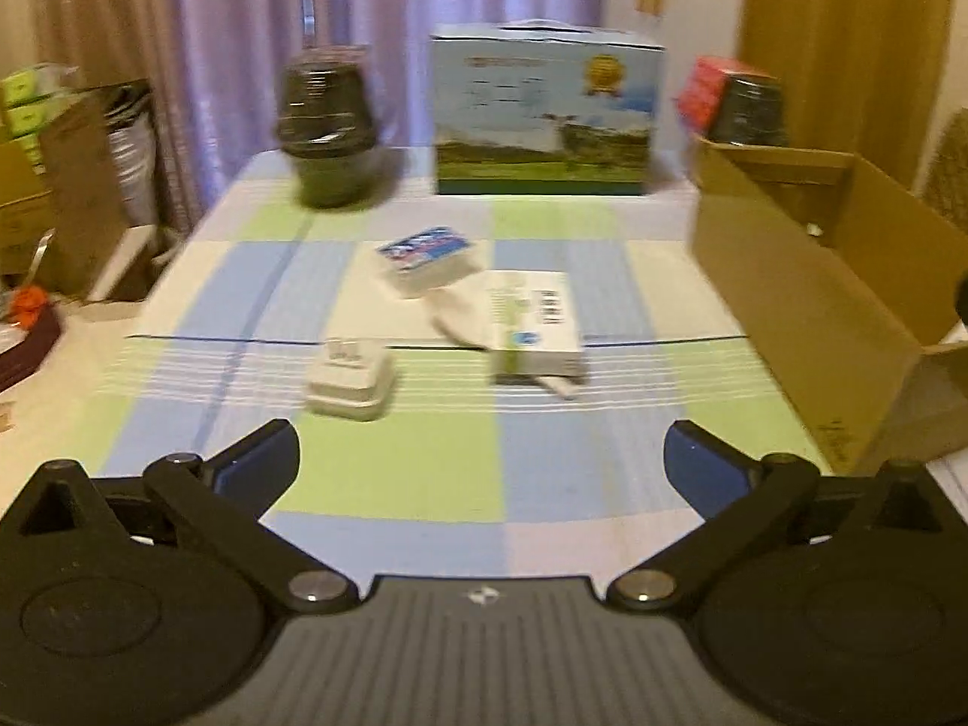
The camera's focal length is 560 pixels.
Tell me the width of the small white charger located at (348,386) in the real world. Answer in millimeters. 67 millimeters.
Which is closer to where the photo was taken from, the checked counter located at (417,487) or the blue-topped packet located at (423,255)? The checked counter.
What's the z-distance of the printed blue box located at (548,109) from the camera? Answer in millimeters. 647 millimeters.
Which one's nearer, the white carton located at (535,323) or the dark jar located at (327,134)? The white carton.
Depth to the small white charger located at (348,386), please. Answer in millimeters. 393 millimeters.
